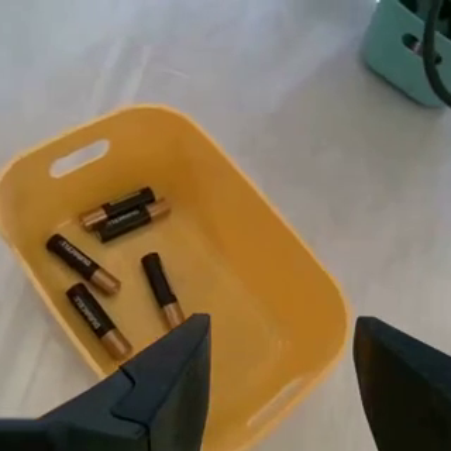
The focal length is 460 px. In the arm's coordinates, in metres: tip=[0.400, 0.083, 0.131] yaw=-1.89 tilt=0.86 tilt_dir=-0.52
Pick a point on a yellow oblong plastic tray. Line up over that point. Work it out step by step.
Yellow oblong plastic tray: pixel (248, 276)
Where the gripper would land: (189, 421)
Offset right in the image ≈ 0.028 m
Offset up in the image ≈ 0.077 m
Image right, in the arm's axes = (cos(yaw), sin(yaw)) = (cos(-1.89), sin(-1.89)) = (-0.314, -0.949)
Image up, in the arm's axes = (-sin(yaw), cos(yaw)) = (0.949, -0.314)
Move = offset right × image right + offset up × image up = 0.028 × (-0.314, -0.949) + 0.077 × (0.949, -0.314) = (0.064, -0.051) m
New position = tip + move = (0.400, 0.083) + (0.064, -0.051) = (0.464, 0.032) m
Distance to move = √(0.064² + (-0.051)²) = 0.082 m
Lined up before moving (within 0.02 m)? 0.082 ≥ 0.02, so no
